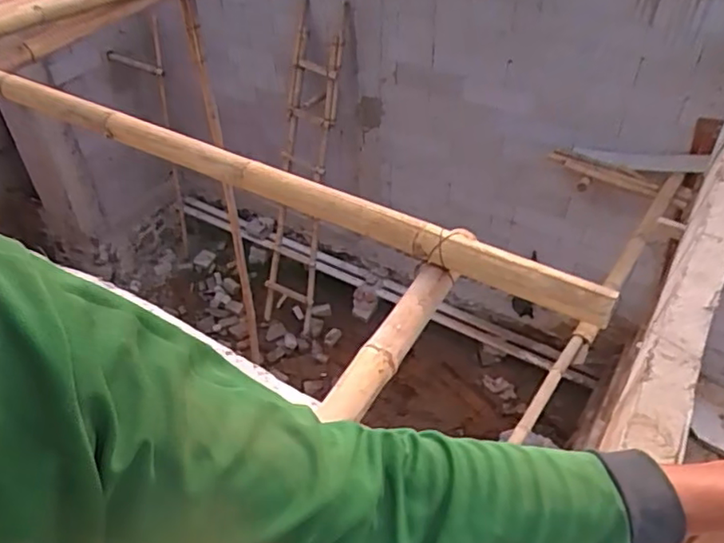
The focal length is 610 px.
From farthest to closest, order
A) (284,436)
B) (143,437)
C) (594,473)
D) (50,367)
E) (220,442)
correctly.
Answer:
(594,473) → (284,436) → (220,442) → (143,437) → (50,367)

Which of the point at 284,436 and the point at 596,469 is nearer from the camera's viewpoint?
the point at 284,436

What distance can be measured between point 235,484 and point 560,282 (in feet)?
2.780

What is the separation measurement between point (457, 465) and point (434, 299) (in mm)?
755

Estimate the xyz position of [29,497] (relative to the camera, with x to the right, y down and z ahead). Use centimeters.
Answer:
(-12.8, 8.7, 22.6)

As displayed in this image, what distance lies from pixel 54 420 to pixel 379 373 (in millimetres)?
846

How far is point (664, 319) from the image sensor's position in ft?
6.048

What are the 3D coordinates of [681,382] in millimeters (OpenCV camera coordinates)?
(836, 290, 1645)

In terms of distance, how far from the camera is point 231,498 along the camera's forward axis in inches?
11.83

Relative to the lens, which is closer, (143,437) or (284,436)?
(143,437)

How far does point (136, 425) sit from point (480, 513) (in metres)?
0.230

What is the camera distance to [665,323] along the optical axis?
1829 millimetres

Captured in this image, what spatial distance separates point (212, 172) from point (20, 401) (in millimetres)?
1242

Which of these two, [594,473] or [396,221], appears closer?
[594,473]

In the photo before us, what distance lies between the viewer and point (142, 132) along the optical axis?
1458 millimetres

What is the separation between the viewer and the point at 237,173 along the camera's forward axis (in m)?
1.353

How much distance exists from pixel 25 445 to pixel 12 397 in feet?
0.069

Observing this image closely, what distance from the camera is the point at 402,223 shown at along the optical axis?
1.193 m

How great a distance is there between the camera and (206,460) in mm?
289

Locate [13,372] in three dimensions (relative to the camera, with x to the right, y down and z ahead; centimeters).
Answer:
(-12.5, 3.6, 21.1)

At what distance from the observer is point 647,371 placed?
1.685 m

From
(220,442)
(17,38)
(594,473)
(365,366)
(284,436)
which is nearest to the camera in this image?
(220,442)

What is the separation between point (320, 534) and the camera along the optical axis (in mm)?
342
